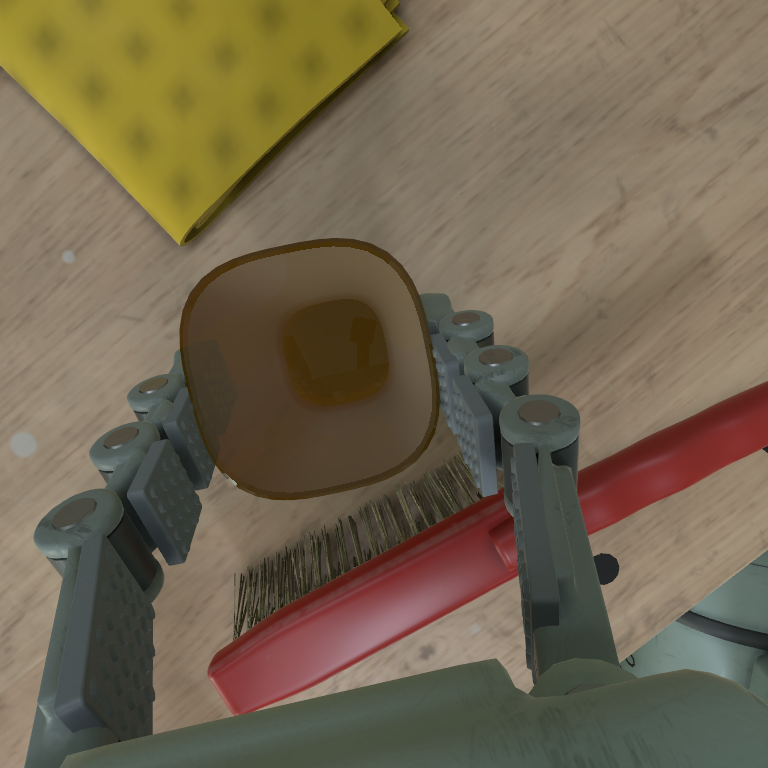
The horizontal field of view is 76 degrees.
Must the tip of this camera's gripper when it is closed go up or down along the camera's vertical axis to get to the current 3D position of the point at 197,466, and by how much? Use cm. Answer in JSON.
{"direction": "down", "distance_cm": 2.4}

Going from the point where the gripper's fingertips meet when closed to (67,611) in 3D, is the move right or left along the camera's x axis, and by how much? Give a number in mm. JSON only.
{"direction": "left", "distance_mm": 28}

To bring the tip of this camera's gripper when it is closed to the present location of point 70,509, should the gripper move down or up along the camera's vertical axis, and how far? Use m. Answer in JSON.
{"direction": "down", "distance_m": 0.027}

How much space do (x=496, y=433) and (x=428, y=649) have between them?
0.710 ft

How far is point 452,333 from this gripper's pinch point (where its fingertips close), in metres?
0.04

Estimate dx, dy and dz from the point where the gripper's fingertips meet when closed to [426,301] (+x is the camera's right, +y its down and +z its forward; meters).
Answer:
(0.032, -0.022, 0.001)

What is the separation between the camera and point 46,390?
24.9 centimetres

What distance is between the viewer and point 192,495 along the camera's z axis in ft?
0.38

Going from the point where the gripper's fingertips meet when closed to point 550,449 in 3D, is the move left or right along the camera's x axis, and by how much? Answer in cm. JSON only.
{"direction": "right", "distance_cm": 4.9}

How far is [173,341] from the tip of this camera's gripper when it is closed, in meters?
0.14

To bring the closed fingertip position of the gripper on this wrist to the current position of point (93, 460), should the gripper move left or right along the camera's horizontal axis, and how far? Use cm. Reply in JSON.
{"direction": "left", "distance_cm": 4.5}

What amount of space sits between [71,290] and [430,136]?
19.7cm

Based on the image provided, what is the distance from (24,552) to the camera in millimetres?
257

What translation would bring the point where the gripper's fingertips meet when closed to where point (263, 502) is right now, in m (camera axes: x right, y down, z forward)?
(-0.045, 0.067, 0.112)

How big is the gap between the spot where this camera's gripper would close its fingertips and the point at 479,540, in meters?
0.11

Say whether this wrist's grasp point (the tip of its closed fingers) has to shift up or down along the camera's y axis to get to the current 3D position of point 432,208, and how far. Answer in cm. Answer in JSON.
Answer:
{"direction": "up", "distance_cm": 8.6}

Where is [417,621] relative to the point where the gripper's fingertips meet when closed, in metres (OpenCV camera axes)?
(0.034, 0.105, 0.059)

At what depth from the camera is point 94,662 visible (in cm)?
6.7

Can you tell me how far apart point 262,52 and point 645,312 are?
0.756 feet

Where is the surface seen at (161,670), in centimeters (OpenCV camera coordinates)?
(-12.3, 15.8, 26.8)
